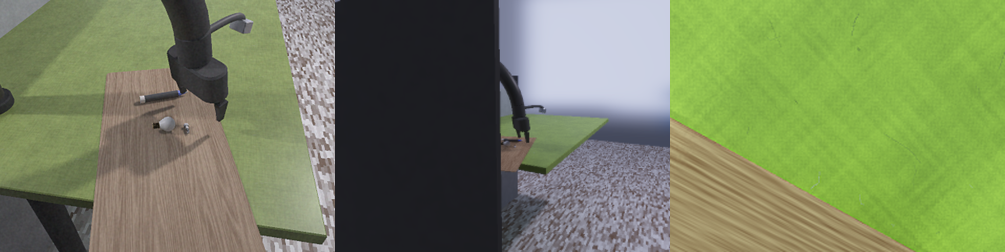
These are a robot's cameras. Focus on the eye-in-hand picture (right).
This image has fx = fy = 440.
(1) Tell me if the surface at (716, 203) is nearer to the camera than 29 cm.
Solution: yes
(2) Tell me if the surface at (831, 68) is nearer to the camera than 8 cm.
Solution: no
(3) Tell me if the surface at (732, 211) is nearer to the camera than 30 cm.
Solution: yes
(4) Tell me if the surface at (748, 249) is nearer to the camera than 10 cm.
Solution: no
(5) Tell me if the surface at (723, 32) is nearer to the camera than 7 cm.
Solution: no
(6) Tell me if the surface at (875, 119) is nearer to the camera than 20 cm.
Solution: yes
